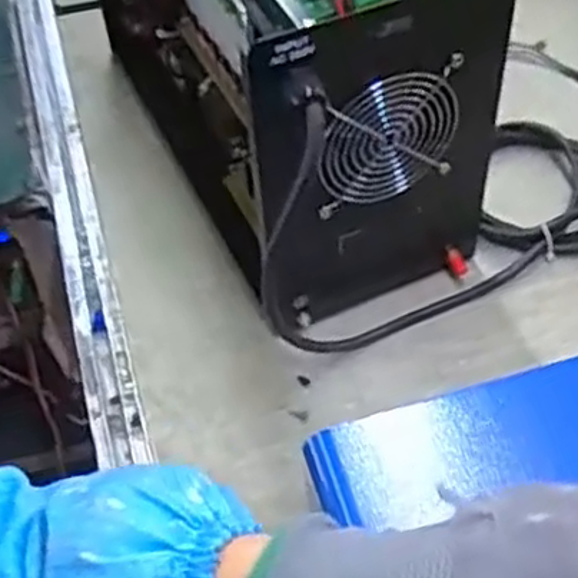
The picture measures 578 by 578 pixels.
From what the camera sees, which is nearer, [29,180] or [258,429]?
[258,429]

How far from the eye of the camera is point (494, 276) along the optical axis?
2.712 feet

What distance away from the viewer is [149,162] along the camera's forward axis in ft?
3.189

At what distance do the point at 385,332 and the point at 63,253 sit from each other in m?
0.316

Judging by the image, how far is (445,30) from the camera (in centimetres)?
62.3

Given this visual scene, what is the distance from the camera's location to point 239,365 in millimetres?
802

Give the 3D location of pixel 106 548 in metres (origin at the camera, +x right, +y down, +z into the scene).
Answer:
(-0.059, 0.085, 0.310)

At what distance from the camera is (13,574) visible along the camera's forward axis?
0.332 metres

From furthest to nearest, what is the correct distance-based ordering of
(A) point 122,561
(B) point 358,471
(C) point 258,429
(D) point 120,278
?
1. (D) point 120,278
2. (C) point 258,429
3. (B) point 358,471
4. (A) point 122,561

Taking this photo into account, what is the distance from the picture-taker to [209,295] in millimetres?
853

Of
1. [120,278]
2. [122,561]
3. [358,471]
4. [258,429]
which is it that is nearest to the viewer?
[122,561]

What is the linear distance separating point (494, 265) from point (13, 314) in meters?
0.736

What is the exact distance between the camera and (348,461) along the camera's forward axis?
0.377 metres

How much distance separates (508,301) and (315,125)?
12.19 inches

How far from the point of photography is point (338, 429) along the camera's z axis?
0.382m

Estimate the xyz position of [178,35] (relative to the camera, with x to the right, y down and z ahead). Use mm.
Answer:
(-103, -239, 882)

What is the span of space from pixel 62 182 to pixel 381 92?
429 millimetres

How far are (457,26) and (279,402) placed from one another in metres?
0.339

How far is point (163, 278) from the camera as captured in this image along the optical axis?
869mm

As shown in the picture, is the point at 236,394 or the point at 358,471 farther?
the point at 236,394

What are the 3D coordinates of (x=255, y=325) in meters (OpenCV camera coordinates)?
(-0.029, 0.032, 0.820)
